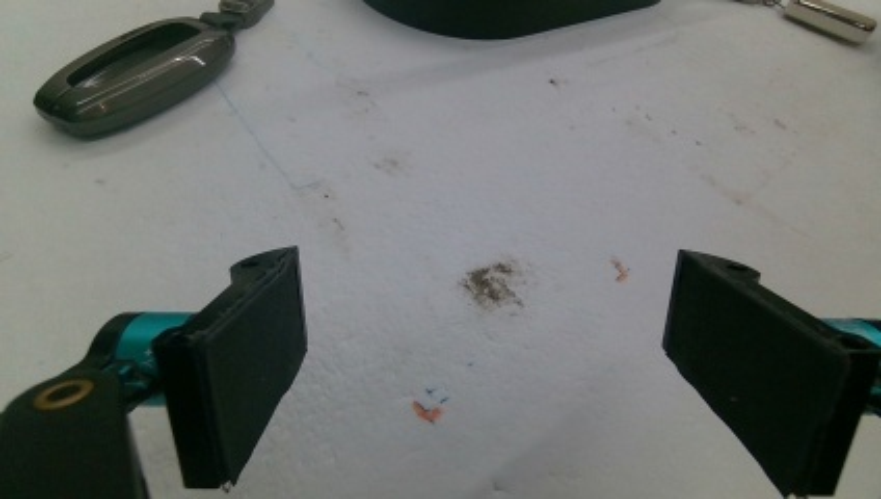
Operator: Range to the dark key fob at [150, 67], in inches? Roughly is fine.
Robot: roughly 8 inches
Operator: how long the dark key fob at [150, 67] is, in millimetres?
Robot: roughly 88 millimetres
